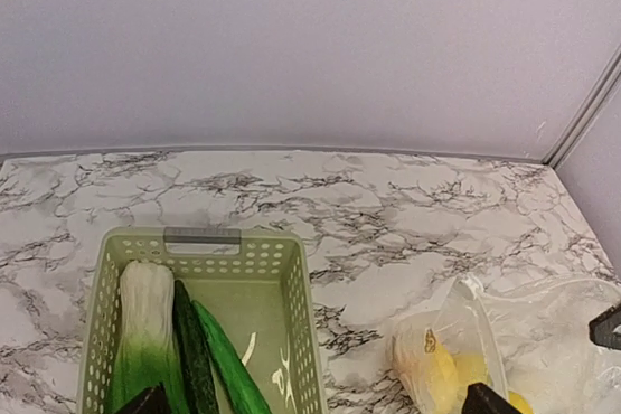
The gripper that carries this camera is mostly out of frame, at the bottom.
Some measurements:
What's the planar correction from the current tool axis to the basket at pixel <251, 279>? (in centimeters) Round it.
left by 7 cm / down by 16 cm
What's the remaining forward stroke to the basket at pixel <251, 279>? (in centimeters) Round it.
30 cm
